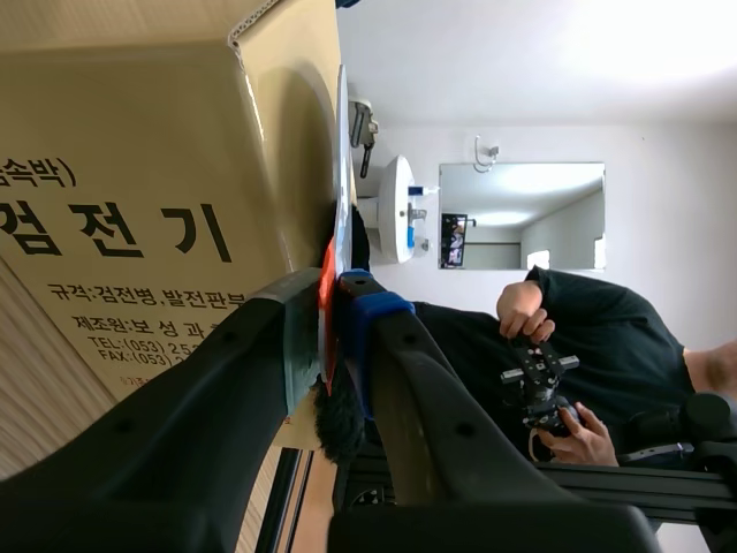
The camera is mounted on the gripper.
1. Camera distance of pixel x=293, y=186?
129 mm.
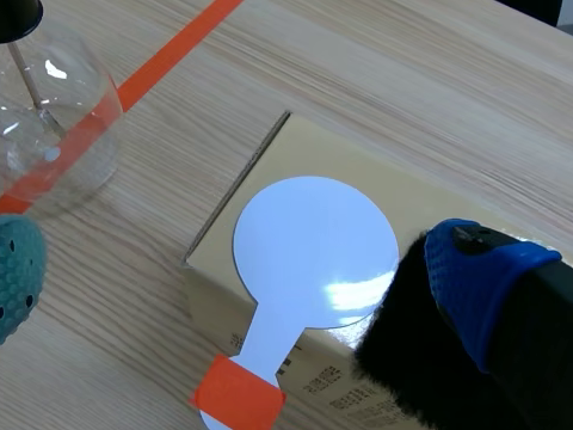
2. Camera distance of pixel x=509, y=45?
461 mm.
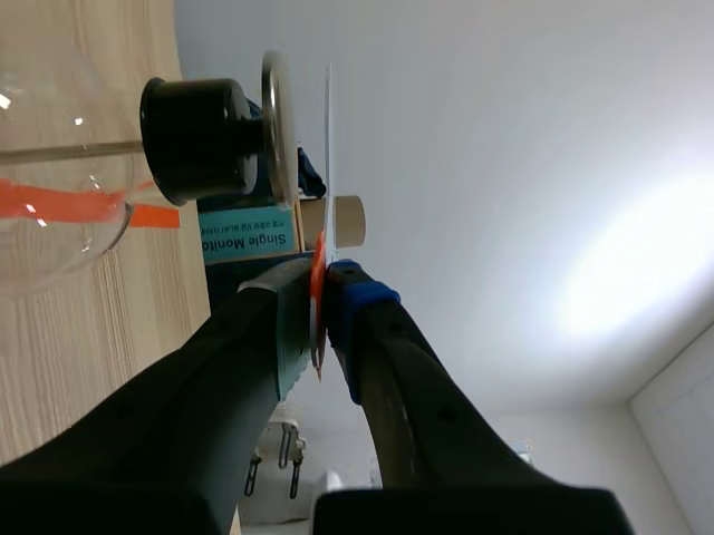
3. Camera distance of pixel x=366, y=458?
2291 mm.
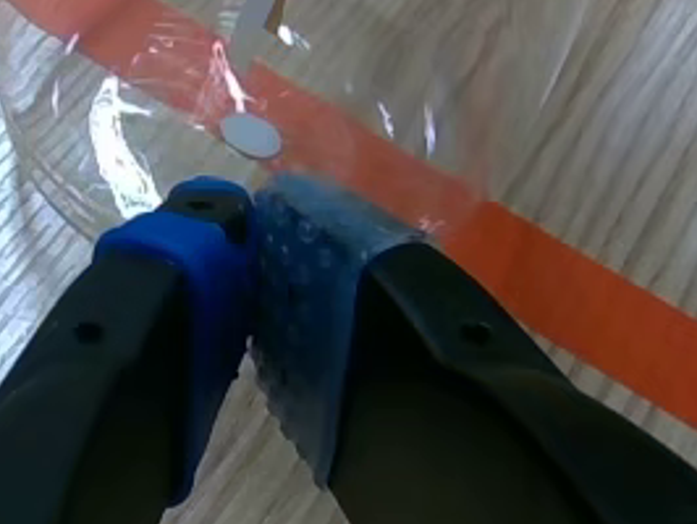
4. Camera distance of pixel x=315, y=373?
115 mm.
